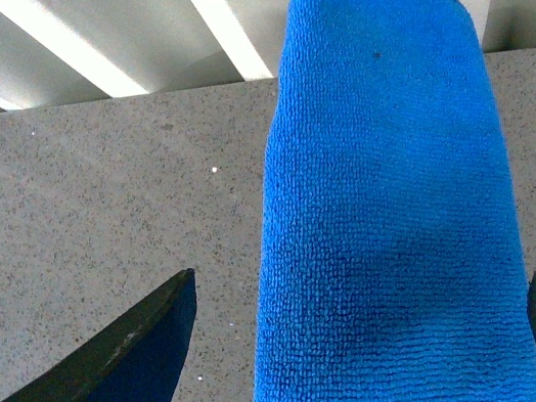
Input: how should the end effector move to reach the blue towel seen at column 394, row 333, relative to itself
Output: right: 1.6 centimeters, down: 3.6 centimeters, forward: 1.7 centimeters
